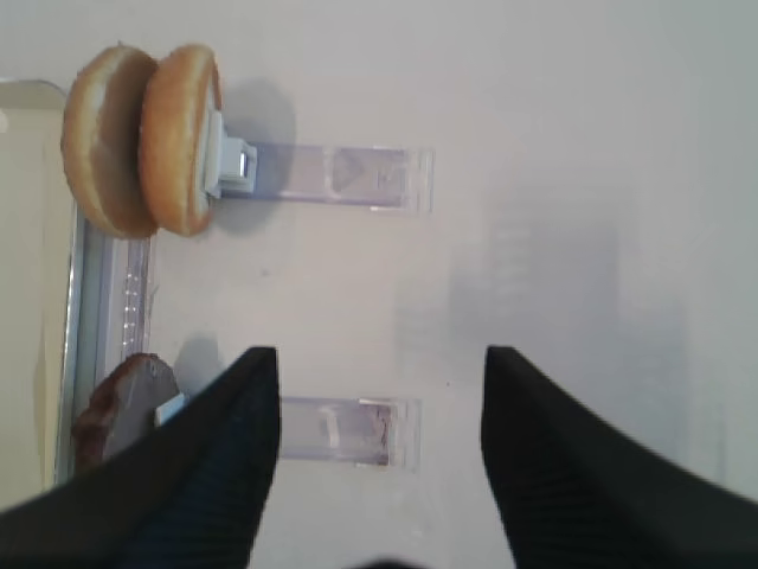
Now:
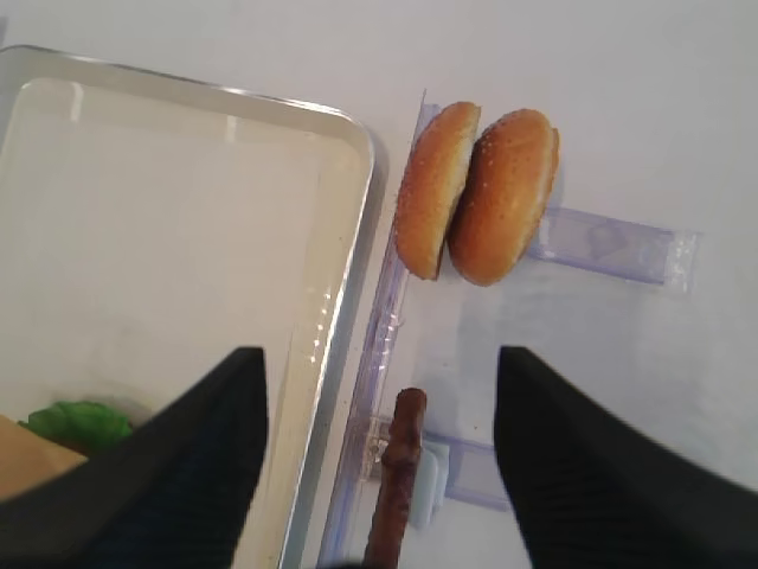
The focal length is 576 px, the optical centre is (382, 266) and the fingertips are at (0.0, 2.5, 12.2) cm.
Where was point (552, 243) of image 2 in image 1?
[289, 181]
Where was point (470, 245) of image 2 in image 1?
[146, 196]
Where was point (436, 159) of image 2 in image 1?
[74, 110]
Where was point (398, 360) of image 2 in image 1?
[157, 329]
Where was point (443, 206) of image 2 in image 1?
[82, 159]
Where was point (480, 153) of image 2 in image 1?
[142, 97]
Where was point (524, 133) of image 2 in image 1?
[169, 69]
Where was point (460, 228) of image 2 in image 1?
[138, 179]
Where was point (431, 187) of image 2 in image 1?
[71, 141]
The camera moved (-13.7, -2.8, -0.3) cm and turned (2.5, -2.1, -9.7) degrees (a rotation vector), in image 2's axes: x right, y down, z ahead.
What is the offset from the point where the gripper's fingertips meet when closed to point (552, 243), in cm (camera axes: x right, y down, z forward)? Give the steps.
Match in image 1: (289, 181)
Lens distortion: small
Without the rotation = (289, 181) rotated by (-2.5, 2.1, 9.7) degrees = (324, 194)
Shift in x = 324 - 552 = -228 px
Pixels from centre = 324 - 382 = -58 px
Depth = (focal length * move right - pixels from centre * move ahead) / shift = (576 * (-13.7) - (-58) * (-0.3)) / (-228) = (-7891.2 - 17.4) / (-228) = -7908.6 / (-228) = 34.7 cm
Right of the camera = (x - centre x) * depth / focal length = (552 - 382) * 34.7 / 576 = 10.2 cm
Down from the camera = (y - centre y) * depth / focal length = (243 - 266) * 34.7 / 576 = -1.4 cm
Offset = (right, down, depth) - fingertips = (10.2, -1.4, 34.7) - (0.0, 2.5, 12.2) = (10.2, -3.9, 22.5) cm
Would the fingertips close on that exact spot? no
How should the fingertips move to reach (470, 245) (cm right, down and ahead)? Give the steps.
Match in image 1: (146, 196)
Lens distortion: small
Without the rotation = (146, 196) rotated by (-2.5, 2.1, 9.7) degrees = (184, 186)
Shift in x = 184 - 470 = -286 px
Pixels from centre = 184 - 382 = -198 px
Depth = (focal length * move right - pixels from centre * move ahead) / shift = (576 * (-13.7) - (-198) * (-0.3)) / (-286) = (-7891.2 - 59.4) / (-286) = -7950.6 / (-286) = 27.8 cm
Right of the camera = (x - centre x) * depth / focal length = (470 - 382) * 27.8 / 576 = 4.2 cm
Down from the camera = (y - centre y) * depth / focal length = (245 - 266) * 27.8 / 576 = -1.0 cm
Offset = (right, down, depth) - fingertips = (4.2, -1.0, 27.8) - (0.0, 2.5, 12.2) = (4.2, -3.5, 15.6) cm
Would the fingertips close on that exact spot? no
